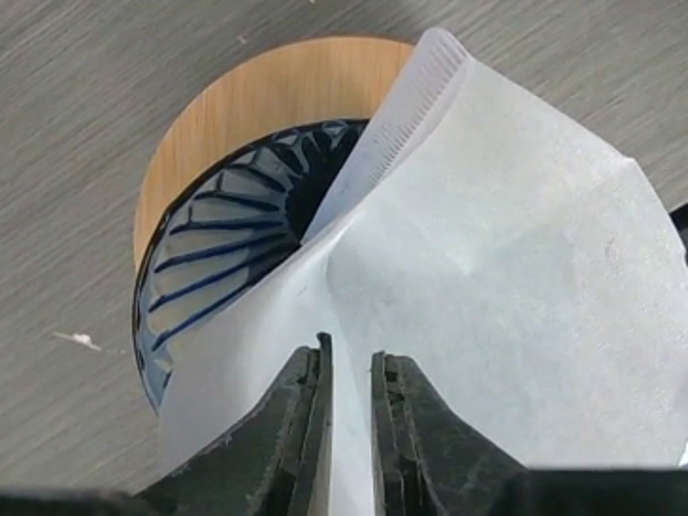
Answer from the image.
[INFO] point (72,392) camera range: 0.381 m
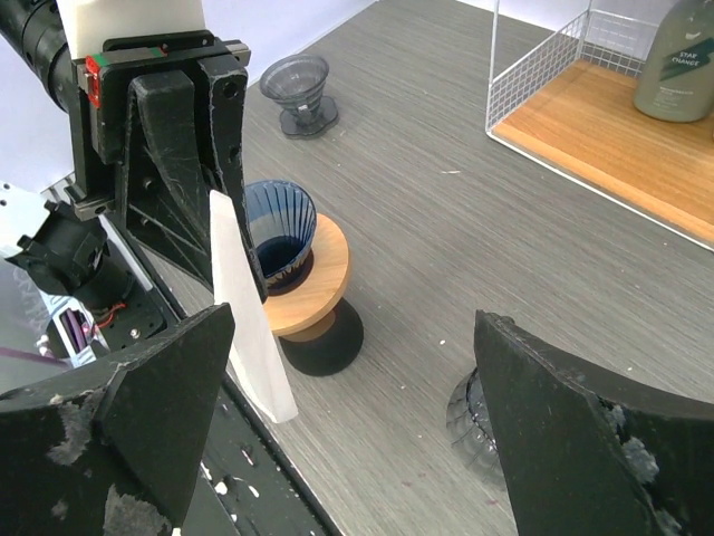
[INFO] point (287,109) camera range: 0.634 m
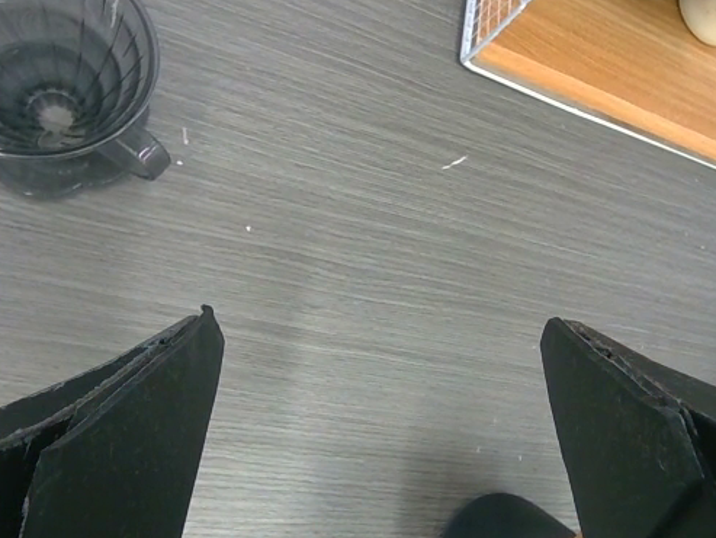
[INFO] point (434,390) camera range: 0.375 m
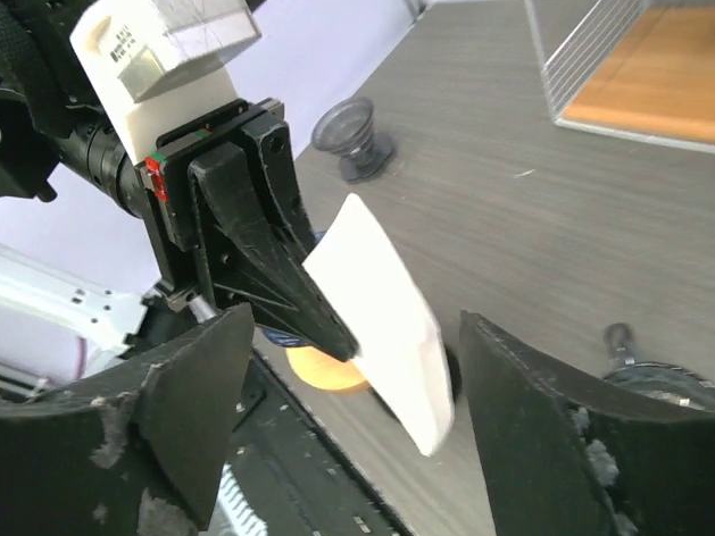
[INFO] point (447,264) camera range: 0.511 m
